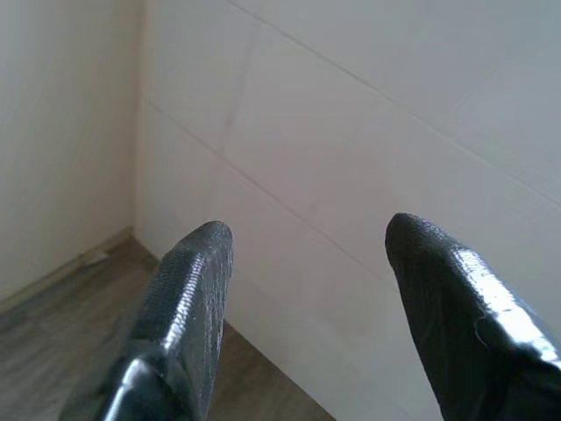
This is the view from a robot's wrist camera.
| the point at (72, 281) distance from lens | 0.850 meters |
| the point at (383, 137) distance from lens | 0.443 meters |
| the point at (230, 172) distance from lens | 0.643 meters |
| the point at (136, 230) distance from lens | 0.922 meters |
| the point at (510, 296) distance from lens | 0.062 meters |
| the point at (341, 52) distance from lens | 0.426 meters |
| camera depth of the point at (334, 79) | 0.446 meters |
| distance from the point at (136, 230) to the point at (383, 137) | 0.711 meters |
